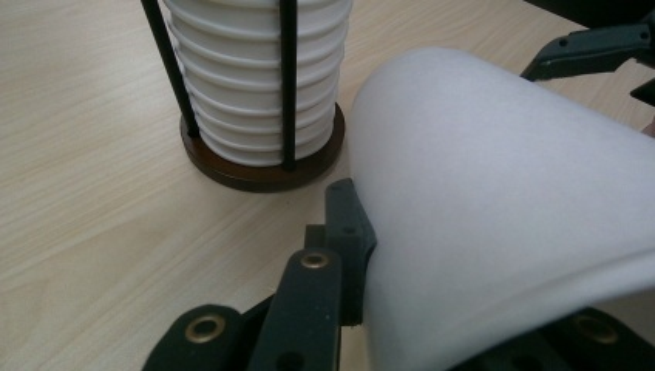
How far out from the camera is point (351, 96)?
265 mm

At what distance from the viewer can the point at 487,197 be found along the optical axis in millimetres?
63

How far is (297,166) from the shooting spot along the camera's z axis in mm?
201

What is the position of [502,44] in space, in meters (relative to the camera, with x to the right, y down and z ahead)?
(0.183, -0.148, 0.348)

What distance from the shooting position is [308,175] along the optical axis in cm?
20.2

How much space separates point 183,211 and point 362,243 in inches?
5.47

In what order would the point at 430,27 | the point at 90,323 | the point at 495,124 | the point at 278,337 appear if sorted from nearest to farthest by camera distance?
the point at 278,337, the point at 495,124, the point at 90,323, the point at 430,27

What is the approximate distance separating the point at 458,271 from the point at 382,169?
3.8 centimetres

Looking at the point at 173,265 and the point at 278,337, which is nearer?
the point at 278,337

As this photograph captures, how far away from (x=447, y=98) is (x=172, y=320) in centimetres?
14.7

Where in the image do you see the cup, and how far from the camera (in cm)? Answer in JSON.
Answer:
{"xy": [496, 192], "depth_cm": 6.3}

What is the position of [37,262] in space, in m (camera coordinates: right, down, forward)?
(-0.140, 0.037, 0.160)

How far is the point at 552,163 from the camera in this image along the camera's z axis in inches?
2.39

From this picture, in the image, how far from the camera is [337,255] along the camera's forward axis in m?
0.072

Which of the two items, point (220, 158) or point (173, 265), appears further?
point (220, 158)

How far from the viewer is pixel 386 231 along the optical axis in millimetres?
80

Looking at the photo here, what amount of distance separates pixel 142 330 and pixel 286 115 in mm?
117

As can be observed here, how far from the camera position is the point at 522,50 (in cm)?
34.5
